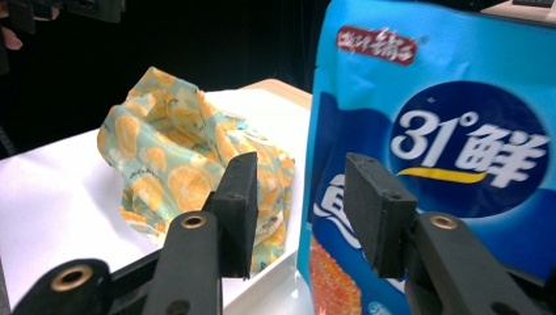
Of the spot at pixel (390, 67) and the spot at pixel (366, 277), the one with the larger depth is the spot at pixel (366, 277).
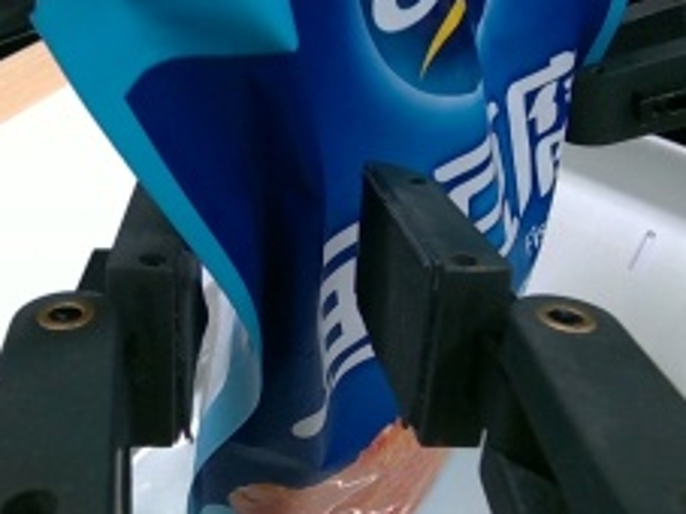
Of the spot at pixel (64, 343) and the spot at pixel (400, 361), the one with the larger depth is the spot at pixel (400, 361).
